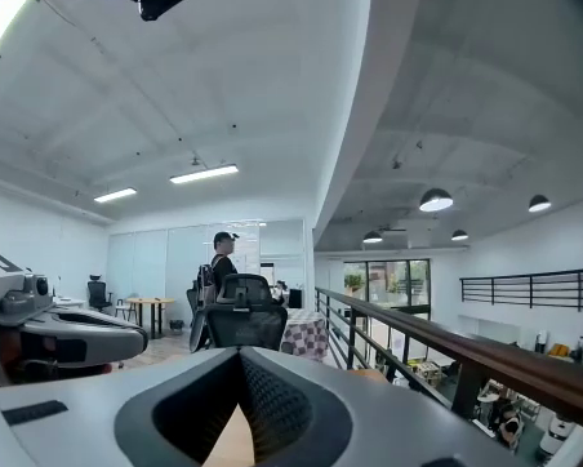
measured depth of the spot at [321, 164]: 278.6 cm
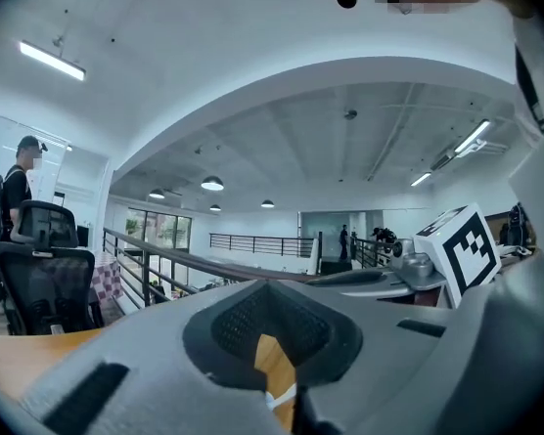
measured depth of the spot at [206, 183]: 295.9 cm
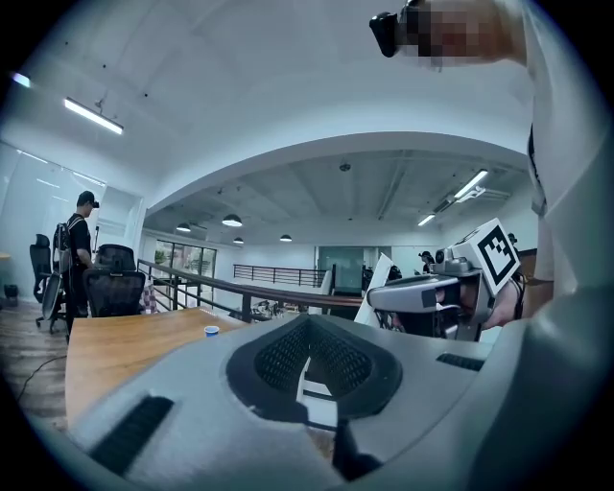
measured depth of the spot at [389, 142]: 93.2 cm
